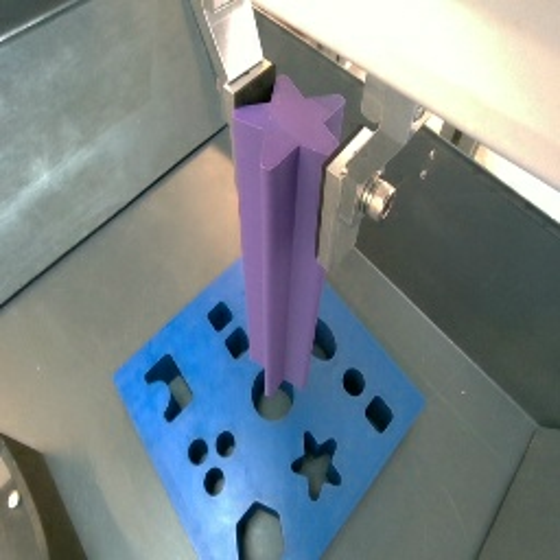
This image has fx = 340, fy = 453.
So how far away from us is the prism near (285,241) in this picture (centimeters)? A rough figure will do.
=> Its depth is about 14 centimeters.
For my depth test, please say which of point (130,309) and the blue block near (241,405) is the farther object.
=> Probably point (130,309).
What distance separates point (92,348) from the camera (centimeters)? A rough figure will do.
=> Roughly 42 centimeters.
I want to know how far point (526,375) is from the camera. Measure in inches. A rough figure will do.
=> Roughly 14 inches from the viewpoint.
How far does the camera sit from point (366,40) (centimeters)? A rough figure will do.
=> Estimated at 8 centimeters.
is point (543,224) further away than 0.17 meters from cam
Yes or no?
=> yes
